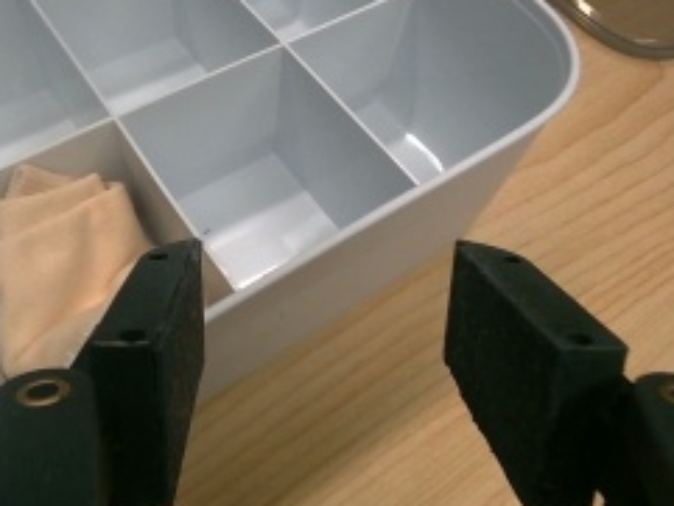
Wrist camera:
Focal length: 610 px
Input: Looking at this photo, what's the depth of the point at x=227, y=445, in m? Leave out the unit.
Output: 0.187
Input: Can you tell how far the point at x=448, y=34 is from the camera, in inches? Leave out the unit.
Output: 8.8
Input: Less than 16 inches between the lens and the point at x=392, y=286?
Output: Yes.
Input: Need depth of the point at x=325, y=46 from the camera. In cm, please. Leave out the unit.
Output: 21.2
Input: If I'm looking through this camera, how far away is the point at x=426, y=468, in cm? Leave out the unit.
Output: 19.4
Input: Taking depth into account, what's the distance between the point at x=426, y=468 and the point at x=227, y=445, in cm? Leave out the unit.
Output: 6.3
